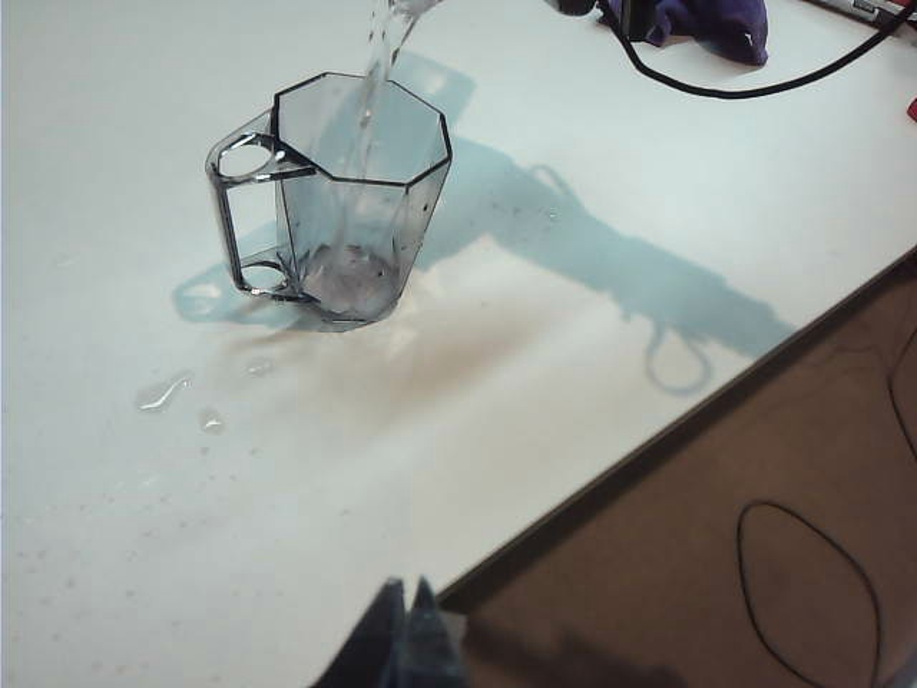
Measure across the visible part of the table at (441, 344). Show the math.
Real span ≈ 42.8 cm
Edge pixels: (10, 344), (777, 344)
Span in the image = 777 - 10 = 767 px
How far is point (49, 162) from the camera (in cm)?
37.6
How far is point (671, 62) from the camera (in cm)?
63.3
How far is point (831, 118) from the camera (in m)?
0.639
